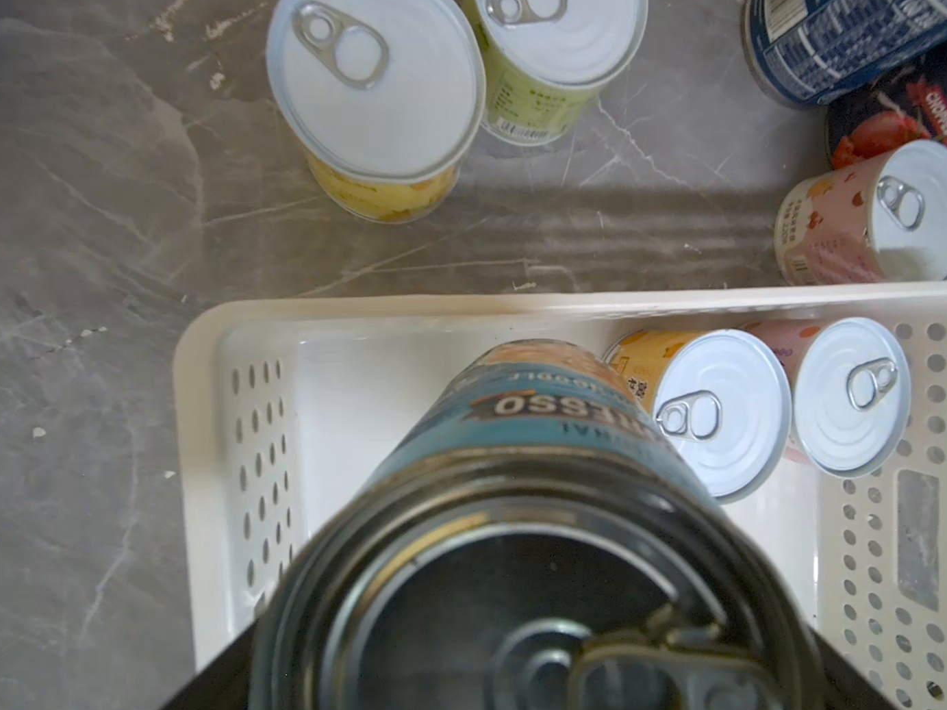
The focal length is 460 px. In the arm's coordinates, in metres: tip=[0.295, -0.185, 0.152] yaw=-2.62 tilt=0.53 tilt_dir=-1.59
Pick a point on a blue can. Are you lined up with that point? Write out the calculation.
Blue can: at (843, 14)
Going straight down, the gripper lands at: (438, 446)
Gap right in the picture ≈ 0.192 m
Gap up in the picture ≈ 0.201 m
Picture right, in the arm's axes = (cos(yaw), sin(yaw)) = (cos(-2.62), sin(-2.62)) = (-0.867, -0.498)
Picture up, in the arm's axes = (-sin(yaw), cos(yaw)) = (0.498, -0.867)
Move = gap right × picture right + gap up × picture up = 0.192 × (-0.867, -0.498) + 0.201 × (0.498, -0.867) = (-0.066, -0.270) m
New position = tip + move = (0.295, -0.185) + (-0.066, -0.270) = (0.229, -0.455) m
Length of the move = √((-0.066)² + (-0.270)²) = 0.278 m
Lined up (within 0.02 m)? 0.278 ≥ 0.02, so no
